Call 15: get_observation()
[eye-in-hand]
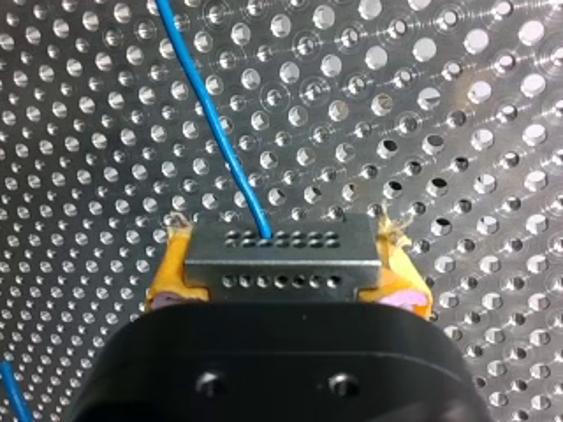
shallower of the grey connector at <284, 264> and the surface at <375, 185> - the grey connector at <284, 264>
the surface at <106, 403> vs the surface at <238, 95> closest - the surface at <106, 403>
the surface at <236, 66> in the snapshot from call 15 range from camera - 0.248 m
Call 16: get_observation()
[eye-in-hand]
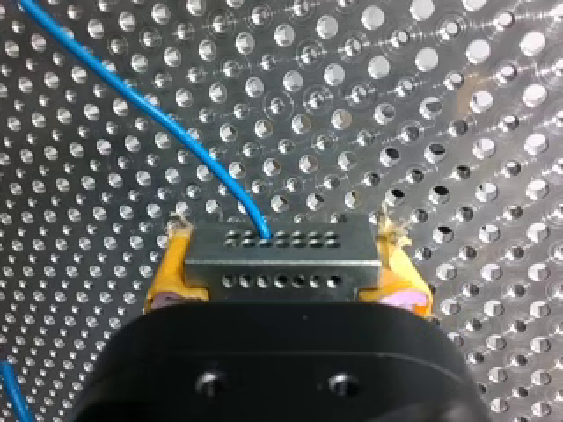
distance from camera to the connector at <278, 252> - 0.119 m
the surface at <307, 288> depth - 0.118 m
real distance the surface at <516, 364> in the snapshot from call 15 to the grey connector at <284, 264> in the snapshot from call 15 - 0.201 m
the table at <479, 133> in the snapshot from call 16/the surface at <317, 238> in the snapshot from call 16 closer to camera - the surface at <317, 238> in the snapshot from call 16
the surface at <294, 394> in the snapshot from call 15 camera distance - 0.072 m
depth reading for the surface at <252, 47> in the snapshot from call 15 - 0.242 m
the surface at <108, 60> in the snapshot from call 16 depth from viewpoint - 0.275 m
